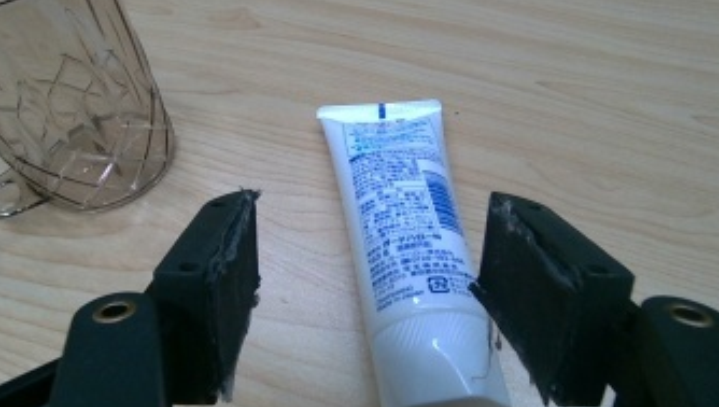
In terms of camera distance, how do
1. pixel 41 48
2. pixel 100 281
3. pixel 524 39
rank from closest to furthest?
pixel 41 48
pixel 100 281
pixel 524 39

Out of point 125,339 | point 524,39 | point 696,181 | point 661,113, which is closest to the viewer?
point 125,339

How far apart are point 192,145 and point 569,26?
0.234 m

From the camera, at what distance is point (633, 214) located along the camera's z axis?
20.8 cm

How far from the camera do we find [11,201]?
207 millimetres

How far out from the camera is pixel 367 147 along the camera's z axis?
199 mm

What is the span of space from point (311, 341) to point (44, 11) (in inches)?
5.57

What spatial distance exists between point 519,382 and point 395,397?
0.057 m

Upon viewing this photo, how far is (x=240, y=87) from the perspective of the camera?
264 millimetres

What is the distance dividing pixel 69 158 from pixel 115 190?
1.03 inches

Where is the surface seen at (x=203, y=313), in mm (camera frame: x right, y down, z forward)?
(-24, 17, 71)

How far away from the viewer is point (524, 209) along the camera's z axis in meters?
0.095

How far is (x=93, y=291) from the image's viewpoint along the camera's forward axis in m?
0.186

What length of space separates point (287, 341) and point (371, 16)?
219 millimetres

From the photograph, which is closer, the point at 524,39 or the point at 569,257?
the point at 569,257

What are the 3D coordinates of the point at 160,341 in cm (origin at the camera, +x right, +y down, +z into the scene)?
(-2.7, 1.9, 6.1)

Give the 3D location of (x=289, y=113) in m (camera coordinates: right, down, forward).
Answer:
(-0.038, -0.048, 0.250)

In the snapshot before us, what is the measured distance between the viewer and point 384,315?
14.5cm

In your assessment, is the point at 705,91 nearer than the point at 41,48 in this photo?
No

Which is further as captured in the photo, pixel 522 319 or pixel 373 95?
pixel 373 95

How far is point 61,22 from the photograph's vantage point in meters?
0.148

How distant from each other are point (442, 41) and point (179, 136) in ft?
0.536

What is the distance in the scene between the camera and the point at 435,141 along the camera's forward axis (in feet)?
0.684
